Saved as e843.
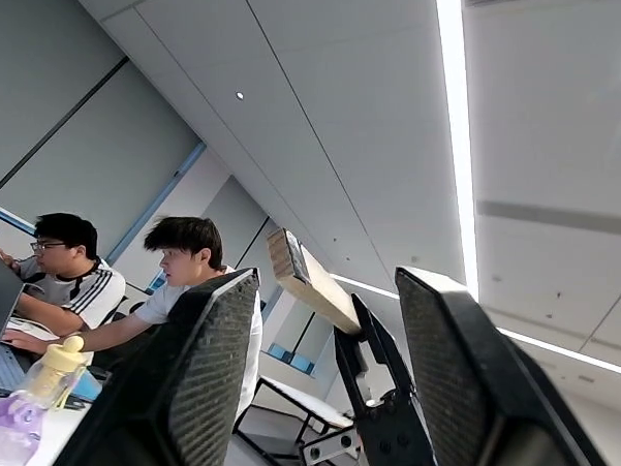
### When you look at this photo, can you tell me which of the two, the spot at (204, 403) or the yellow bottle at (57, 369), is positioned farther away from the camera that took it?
The yellow bottle at (57, 369).

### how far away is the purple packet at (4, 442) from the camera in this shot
About 0.483m.

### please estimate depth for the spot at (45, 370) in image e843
About 0.590m.

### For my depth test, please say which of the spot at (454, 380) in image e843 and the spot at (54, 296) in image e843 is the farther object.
The spot at (54, 296) in image e843.

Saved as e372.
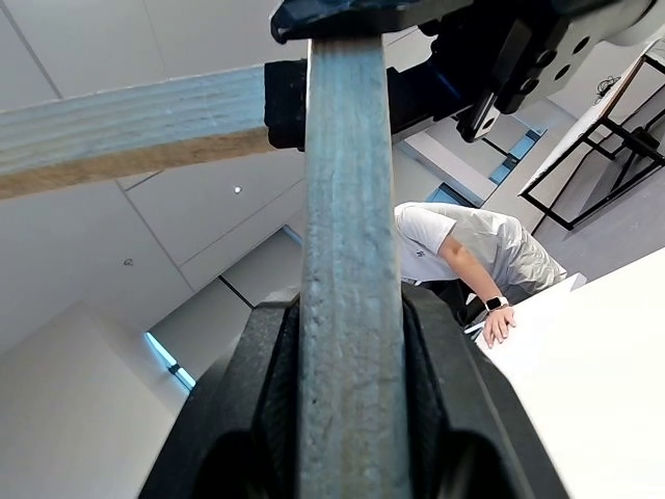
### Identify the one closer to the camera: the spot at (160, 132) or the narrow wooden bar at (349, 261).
The narrow wooden bar at (349, 261).

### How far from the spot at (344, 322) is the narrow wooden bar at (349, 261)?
About 0.015m.

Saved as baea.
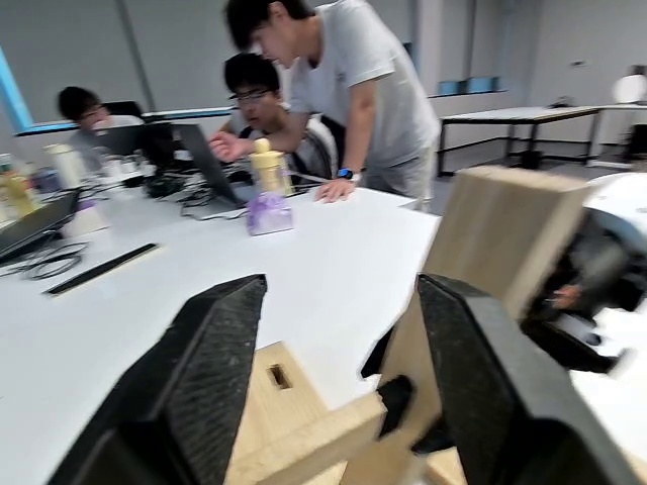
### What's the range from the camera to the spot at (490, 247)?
About 0.119m.

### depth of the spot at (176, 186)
About 1.099m.

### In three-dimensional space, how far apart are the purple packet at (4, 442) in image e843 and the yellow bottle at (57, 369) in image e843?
About 0.137m.

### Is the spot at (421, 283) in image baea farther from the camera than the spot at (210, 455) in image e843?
Yes.

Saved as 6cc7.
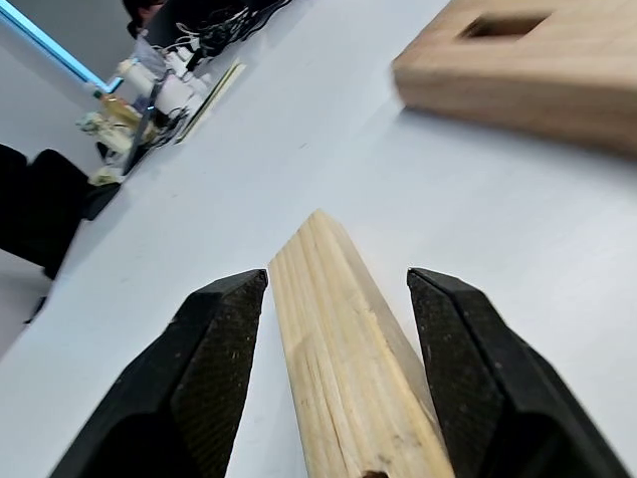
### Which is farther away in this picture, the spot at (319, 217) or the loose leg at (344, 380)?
The spot at (319, 217).

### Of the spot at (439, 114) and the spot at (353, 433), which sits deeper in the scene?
The spot at (439, 114).

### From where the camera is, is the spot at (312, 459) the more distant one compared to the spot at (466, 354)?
Yes.

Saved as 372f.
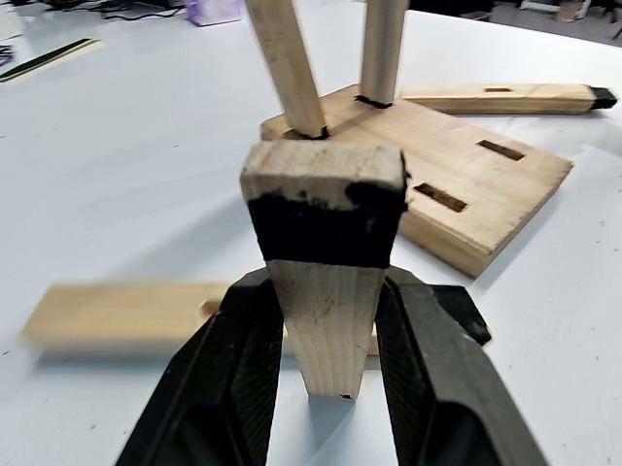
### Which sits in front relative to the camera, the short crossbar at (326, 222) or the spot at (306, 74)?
The short crossbar at (326, 222).

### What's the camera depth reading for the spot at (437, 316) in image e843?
About 0.066m.

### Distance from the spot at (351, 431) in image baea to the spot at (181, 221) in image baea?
About 0.833m.

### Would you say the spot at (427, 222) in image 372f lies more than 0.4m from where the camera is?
No.

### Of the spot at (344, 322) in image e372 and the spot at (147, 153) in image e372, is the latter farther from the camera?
Yes.

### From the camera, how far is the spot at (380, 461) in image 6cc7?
About 0.073m.

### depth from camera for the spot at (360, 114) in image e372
About 0.090m.

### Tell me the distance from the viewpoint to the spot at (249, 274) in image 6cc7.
About 0.098m.

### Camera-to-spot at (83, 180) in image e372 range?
About 0.116m.

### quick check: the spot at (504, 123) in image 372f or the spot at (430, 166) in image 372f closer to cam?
The spot at (430, 166) in image 372f.

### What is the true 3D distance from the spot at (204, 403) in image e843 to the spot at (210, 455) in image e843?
About 0.013m.

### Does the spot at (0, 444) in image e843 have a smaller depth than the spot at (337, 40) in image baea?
Yes.

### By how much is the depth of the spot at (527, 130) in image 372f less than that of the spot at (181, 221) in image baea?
0.513m.

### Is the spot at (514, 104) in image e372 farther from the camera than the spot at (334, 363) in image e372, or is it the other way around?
The spot at (514, 104) in image e372.

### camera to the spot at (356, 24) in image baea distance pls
About 0.919m.

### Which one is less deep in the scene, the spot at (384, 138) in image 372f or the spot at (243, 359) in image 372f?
The spot at (243, 359) in image 372f.

